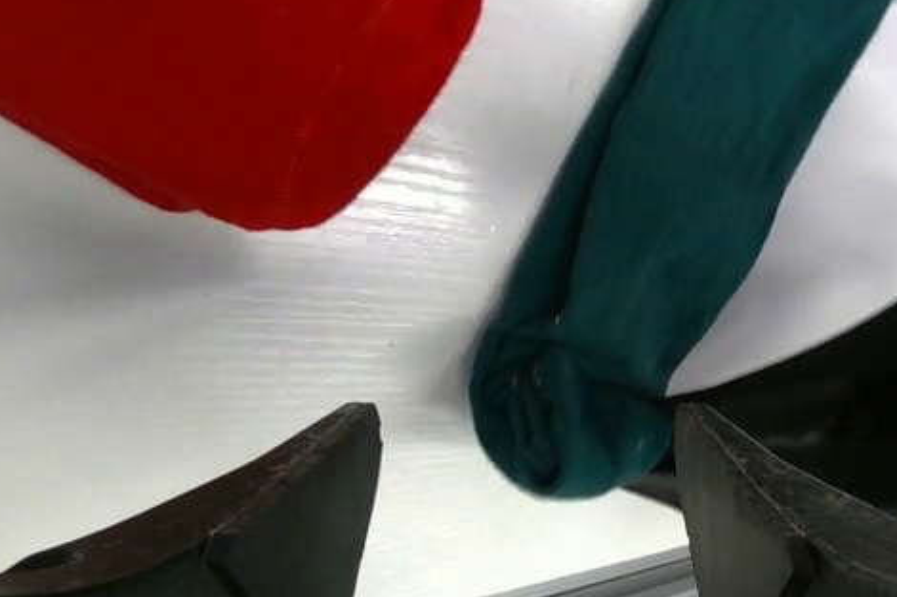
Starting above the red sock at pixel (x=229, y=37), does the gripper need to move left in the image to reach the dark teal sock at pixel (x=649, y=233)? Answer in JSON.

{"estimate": "no"}

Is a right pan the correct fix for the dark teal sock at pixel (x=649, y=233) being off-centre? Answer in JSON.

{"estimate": "yes"}

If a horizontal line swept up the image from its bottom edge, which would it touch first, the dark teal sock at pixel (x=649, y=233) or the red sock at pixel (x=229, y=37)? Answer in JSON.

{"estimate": "the dark teal sock"}

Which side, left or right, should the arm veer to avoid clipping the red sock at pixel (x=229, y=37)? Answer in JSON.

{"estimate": "right"}

